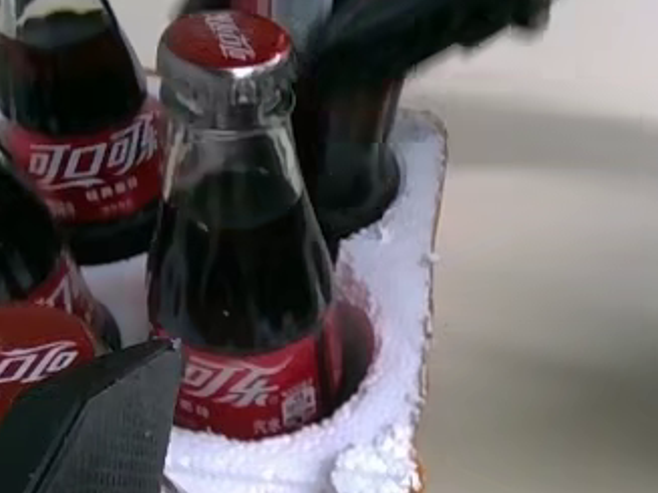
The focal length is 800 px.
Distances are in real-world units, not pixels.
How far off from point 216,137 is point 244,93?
0.45 inches

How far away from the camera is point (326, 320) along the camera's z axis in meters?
0.20

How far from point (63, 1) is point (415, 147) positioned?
0.12 m

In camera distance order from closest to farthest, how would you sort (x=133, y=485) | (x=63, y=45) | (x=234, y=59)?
1. (x=133, y=485)
2. (x=234, y=59)
3. (x=63, y=45)

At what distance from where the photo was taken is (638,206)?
0.42 metres

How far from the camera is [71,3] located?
0.25 meters

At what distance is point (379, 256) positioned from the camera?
0.24 metres

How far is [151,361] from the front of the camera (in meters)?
0.09

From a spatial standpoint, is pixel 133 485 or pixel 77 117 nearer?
pixel 133 485

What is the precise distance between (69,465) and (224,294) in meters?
0.12

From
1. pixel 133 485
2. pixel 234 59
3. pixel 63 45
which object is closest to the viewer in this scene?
pixel 133 485

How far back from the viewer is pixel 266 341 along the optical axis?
193mm

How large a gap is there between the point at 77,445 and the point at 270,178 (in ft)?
0.37

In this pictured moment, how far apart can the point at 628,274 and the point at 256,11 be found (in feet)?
0.78

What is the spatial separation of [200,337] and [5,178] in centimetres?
6.4

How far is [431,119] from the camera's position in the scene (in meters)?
0.30

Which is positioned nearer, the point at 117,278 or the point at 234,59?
the point at 234,59

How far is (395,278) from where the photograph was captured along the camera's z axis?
0.773 ft

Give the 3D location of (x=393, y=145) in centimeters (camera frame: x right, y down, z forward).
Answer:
(2.3, -3.6, 28.6)

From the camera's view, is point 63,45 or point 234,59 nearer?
point 234,59

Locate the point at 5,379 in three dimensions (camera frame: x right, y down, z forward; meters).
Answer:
(-0.051, 0.021, 0.126)

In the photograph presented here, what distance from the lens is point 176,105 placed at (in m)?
0.17

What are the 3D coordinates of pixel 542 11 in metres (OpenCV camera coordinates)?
(0.058, -0.063, 0.215)
